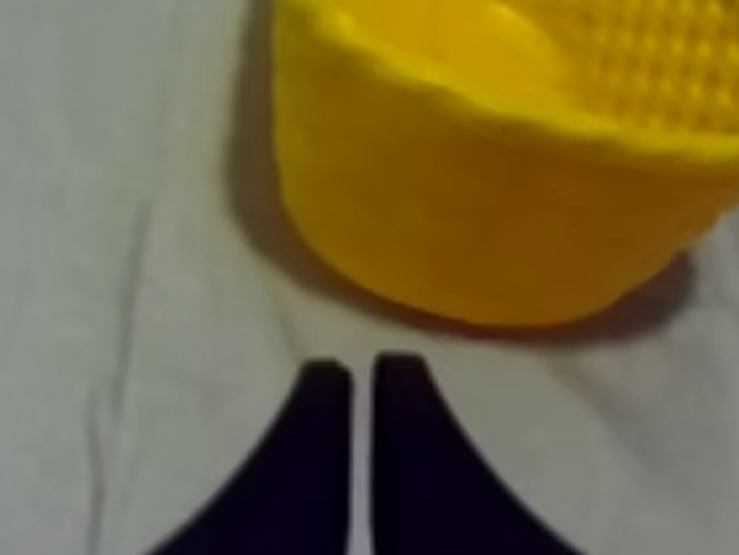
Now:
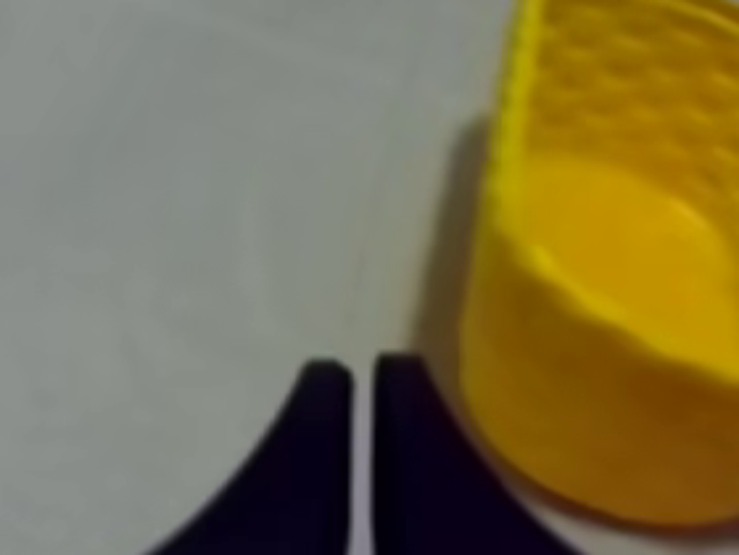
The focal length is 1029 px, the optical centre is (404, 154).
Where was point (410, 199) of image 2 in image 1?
[212, 24]
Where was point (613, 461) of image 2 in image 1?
[458, 255]
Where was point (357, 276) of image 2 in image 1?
[163, 105]
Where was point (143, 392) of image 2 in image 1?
out of view
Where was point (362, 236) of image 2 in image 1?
[165, 66]
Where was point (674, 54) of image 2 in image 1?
out of view
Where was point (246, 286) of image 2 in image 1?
[45, 129]
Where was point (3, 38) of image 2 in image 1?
out of view
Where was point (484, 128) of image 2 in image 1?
out of view
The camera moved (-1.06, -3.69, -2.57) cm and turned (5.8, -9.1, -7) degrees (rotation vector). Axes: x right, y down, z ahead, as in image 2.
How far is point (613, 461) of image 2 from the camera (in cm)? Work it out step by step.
Match in image 1: (458, 255)
Lens distortion: too large to triangulate
Depth ≈ 33.8 cm
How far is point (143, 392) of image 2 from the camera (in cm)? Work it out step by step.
Match in image 1: out of view, so can't triangulate
Depth ≈ 35.4 cm
